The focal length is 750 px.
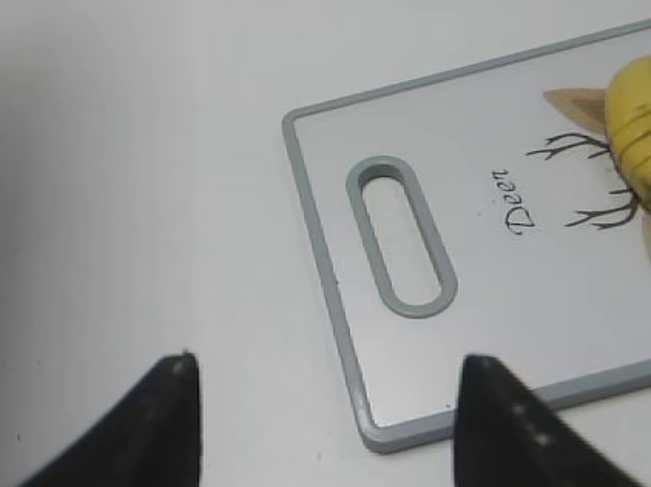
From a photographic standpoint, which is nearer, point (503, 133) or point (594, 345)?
point (594, 345)

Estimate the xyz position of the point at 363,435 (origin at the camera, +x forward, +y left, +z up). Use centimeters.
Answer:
(34.3, -1.7, -8.6)

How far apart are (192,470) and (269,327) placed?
10.64 inches

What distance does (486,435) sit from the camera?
4.04 inches

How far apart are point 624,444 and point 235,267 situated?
0.674 feet

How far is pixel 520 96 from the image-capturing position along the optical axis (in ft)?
1.490

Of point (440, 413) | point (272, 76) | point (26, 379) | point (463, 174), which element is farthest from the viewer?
point (272, 76)

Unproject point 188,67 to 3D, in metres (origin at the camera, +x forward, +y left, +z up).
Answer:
(0.513, 0.094, 0.121)

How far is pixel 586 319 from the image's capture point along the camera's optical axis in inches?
14.30

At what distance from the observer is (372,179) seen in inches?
17.13

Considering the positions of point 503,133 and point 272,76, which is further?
point 272,76

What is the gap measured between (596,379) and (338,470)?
0.122m

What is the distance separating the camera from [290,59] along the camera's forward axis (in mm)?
504

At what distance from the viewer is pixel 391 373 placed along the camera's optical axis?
35.8 centimetres

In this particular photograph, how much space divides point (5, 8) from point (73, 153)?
183 millimetres

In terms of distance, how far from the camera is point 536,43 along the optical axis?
48.2 cm

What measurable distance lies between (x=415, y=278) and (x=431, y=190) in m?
0.058

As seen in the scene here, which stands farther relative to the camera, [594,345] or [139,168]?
[139,168]

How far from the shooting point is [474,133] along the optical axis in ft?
1.447

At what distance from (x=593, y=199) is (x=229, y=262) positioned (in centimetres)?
19.7

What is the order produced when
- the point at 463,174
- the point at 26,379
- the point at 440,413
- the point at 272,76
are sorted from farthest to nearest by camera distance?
1. the point at 272,76
2. the point at 463,174
3. the point at 26,379
4. the point at 440,413

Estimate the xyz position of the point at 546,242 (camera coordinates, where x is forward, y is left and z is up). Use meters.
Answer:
(0.391, -0.113, 0.001)

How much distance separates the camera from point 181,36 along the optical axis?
533 mm
